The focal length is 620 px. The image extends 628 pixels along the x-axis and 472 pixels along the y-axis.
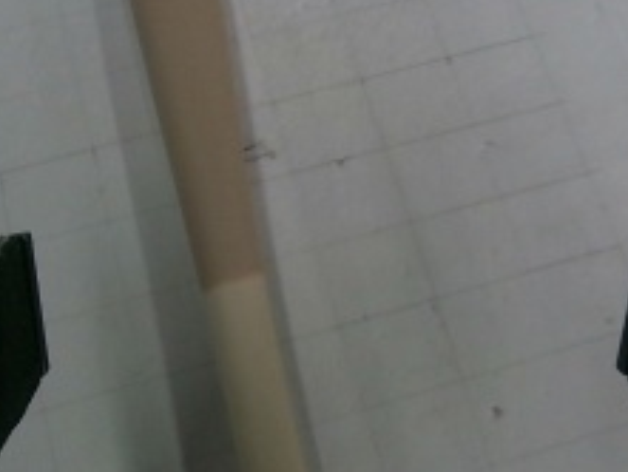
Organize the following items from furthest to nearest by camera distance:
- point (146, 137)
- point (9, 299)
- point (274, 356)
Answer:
point (146, 137)
point (274, 356)
point (9, 299)

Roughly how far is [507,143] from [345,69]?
45 millimetres

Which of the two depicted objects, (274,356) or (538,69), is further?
(538,69)

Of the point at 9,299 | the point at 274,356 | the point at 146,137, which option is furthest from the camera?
the point at 146,137

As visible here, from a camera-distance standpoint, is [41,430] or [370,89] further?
[370,89]

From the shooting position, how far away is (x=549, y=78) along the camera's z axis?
0.166m

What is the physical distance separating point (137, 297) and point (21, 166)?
0.045 meters

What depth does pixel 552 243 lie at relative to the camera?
0.156m

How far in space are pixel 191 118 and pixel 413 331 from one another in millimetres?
72

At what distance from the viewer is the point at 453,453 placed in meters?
0.143

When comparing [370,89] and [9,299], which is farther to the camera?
[370,89]

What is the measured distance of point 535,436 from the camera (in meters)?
0.145

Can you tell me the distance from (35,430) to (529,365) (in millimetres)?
115

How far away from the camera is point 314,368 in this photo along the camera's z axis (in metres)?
0.144

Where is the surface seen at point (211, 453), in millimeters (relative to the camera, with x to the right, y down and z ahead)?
(-23, 49, 138)

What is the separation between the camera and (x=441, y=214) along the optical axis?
0.155 meters

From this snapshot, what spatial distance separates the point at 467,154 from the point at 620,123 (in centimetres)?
4.1

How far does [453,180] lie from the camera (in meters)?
0.157

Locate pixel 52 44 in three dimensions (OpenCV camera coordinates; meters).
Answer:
(-0.069, -0.050, 0.156)

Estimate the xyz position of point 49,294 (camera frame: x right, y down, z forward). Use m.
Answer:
(-0.063, 0.014, 0.143)

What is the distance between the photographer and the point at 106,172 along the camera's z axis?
5.91 inches

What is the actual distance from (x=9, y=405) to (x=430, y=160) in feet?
0.372

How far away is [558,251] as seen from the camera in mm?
155
